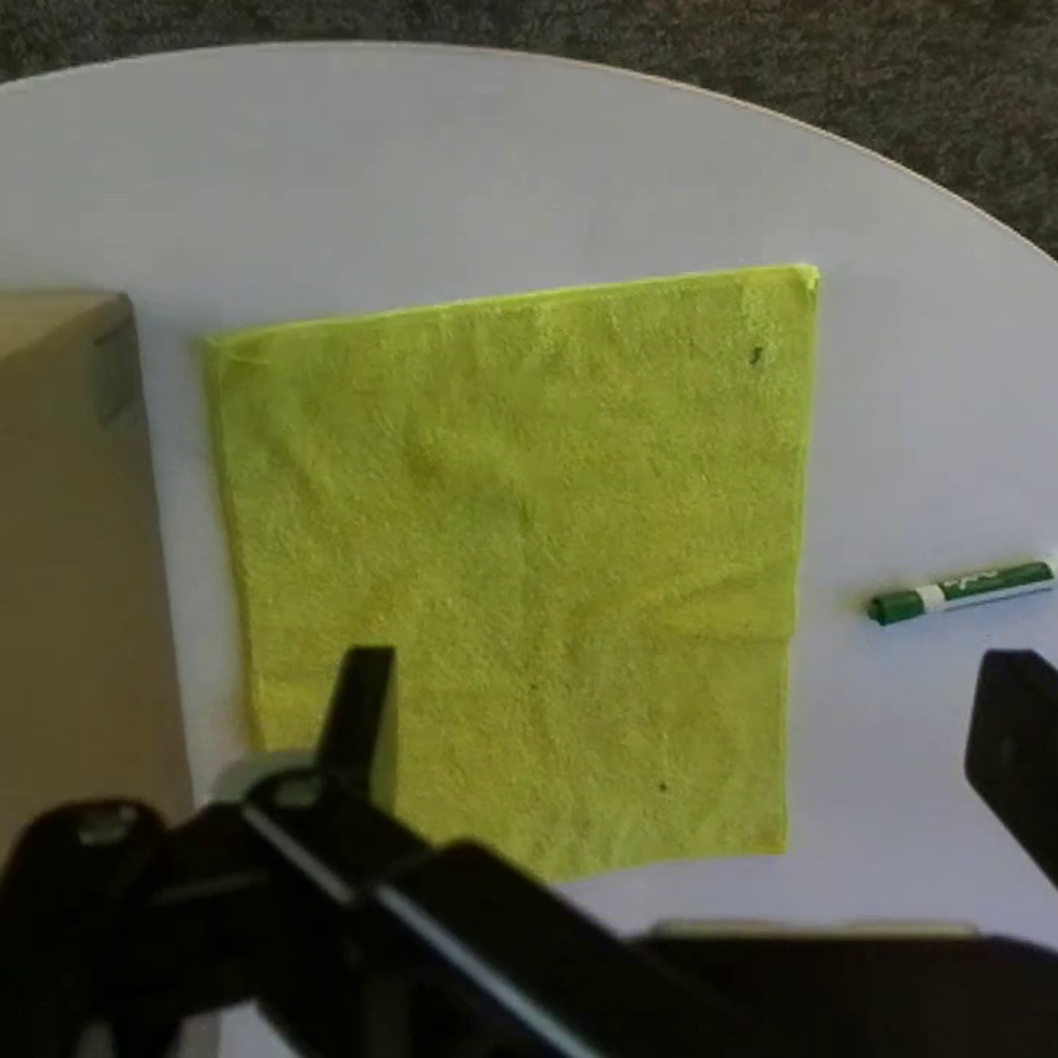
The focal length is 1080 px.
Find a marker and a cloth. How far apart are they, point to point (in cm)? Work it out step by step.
Marker: pixel (974, 587), depth ~ 61.8 cm
Cloth: pixel (526, 529), depth ~ 58.8 cm
Offset in the image plane ~ 26.0 cm
Depth offset = 61.8 - 58.8 = 3.0 cm
Straight-line distance = sqrt(offset in the image plane**2 + depth offset**2) = sqrt(26.0**2 + 3.0**2) = 26.2 cm
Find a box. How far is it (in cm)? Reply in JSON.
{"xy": [63, 587], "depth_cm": 40.3}
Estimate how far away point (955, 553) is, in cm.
61.4
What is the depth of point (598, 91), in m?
0.516
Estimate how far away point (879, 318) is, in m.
0.563
